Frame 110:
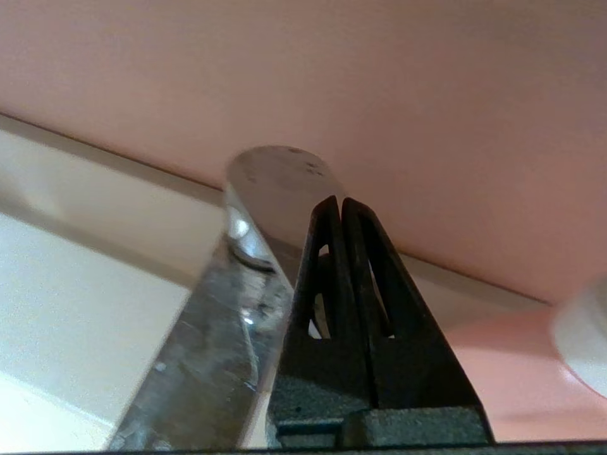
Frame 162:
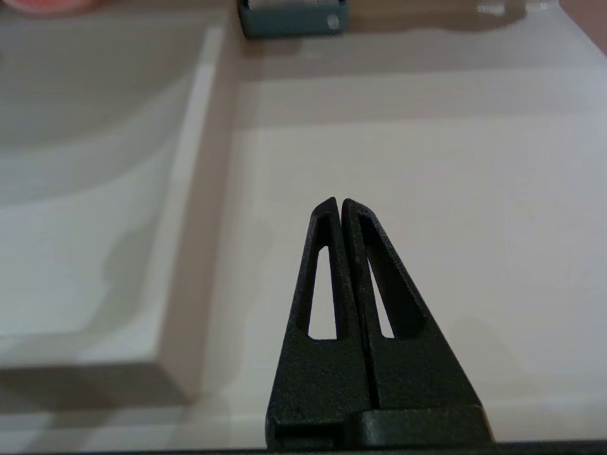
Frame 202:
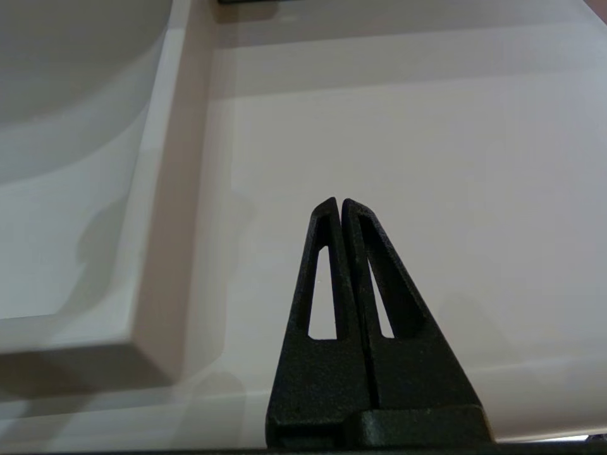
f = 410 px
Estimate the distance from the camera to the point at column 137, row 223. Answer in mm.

Roughly 212mm.

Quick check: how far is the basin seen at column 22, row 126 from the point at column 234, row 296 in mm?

Roughly 331mm.

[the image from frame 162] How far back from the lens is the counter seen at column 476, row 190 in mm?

Roughly 312mm.

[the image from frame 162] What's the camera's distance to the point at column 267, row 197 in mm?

Roughly 321mm.

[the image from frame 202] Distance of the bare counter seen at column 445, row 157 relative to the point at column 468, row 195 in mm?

Roughly 38mm.

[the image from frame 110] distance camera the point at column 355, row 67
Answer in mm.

Roughly 168mm.

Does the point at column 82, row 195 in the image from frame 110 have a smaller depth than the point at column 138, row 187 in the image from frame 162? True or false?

True.

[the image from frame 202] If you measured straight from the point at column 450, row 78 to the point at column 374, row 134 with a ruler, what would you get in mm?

Roughly 97mm.

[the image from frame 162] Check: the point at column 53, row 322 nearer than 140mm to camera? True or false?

False.

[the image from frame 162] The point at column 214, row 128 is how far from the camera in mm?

Roughly 317mm.

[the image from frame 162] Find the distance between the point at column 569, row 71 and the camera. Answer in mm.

Roughly 396mm.

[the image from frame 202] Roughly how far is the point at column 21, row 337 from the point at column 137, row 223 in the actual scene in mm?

Roughly 71mm.

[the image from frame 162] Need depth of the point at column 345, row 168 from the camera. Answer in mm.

Roughly 335mm.

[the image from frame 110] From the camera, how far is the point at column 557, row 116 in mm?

Roughly 151mm.

